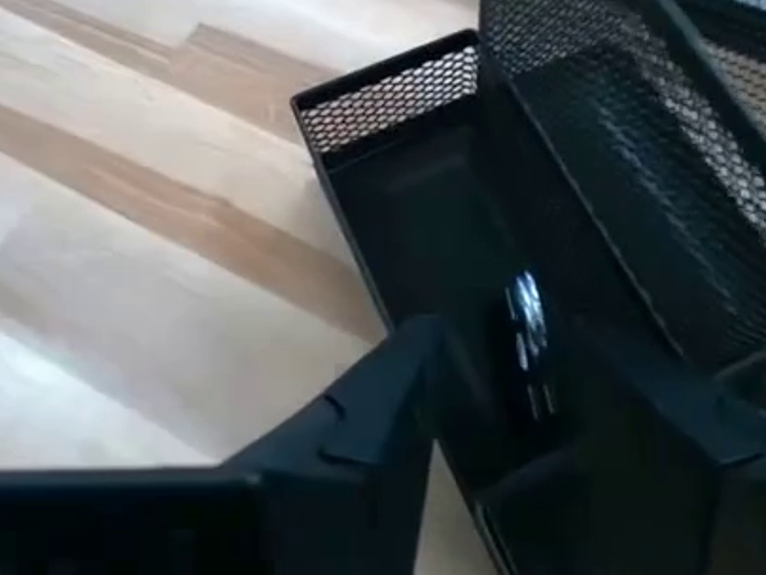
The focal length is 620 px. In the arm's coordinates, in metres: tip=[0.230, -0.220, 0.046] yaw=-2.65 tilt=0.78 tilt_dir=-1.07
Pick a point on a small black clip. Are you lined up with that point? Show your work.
Small black clip: pixel (526, 348)
Spot straight below the gripper: (497, 399)
Offset right in the image ≈ 0.008 m
Offset up in the image ≈ 0.011 m
Image right, in the arm's axes = (cos(yaw), sin(yaw)) = (cos(-2.65), sin(-2.65)) = (-0.882, -0.472)
Image up, in the arm's axes = (-sin(yaw), cos(yaw)) = (0.472, -0.882)
Move = offset right * image right + offset up * image up = 0.008 * (-0.882, -0.472) + 0.011 * (0.472, -0.882) = (-0.002, -0.013) m
Goal = tip + move = (0.230, -0.220) + (-0.002, -0.013) = (0.228, -0.233) m
Length of the move = sqrt((-0.002)^2 + (-0.013)^2) = 0.013 m
Lined up (within 0.02 m)? 0.013 < 0.02, so yes
